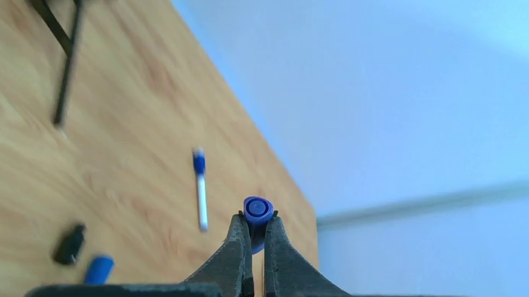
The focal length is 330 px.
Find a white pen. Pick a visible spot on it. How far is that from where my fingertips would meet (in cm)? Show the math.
Where the fingertips would meet: pixel (260, 224), depth ~ 14.9 cm
White pen: pixel (197, 155), depth ~ 45.2 cm
Ahead = object depth - fingertip depth = 45.2 - 14.9 = 30.3 cm
Right of the fingertips ~ -8.9 cm
Down from the fingertips ~ -5.9 cm
Distance = sqrt(ahead**2 + right**2 + down**2) = sqrt(30.3**2 + (-8.9)**2 + (-5.9)**2) = 32.1 cm
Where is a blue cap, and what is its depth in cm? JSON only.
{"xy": [101, 266], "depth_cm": 26.7}
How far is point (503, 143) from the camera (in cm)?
72.7
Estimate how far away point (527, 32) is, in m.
0.520
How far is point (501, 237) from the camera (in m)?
0.802
